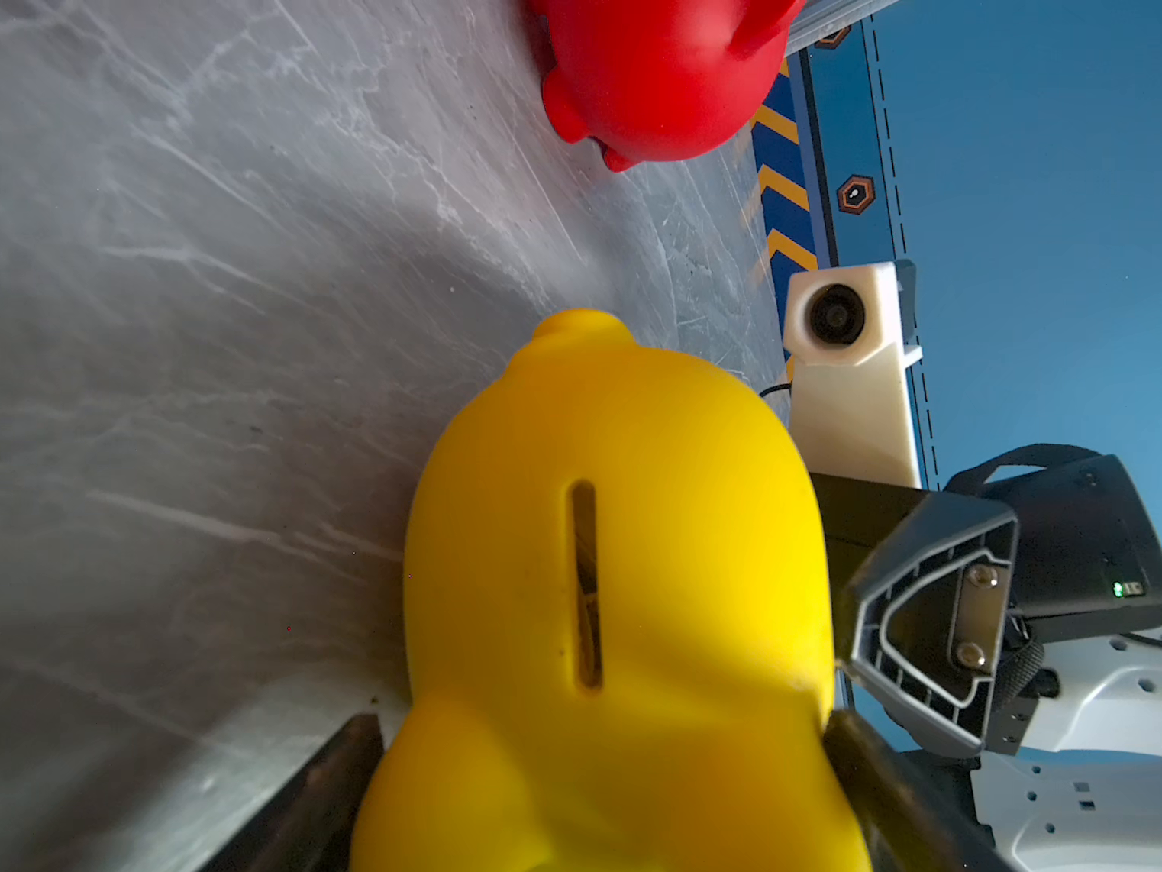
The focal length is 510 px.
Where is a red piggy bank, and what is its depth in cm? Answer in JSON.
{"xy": [665, 71], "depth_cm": 19.4}
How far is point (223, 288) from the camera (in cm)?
10.9
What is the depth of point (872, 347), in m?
0.177
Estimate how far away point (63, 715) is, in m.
0.082
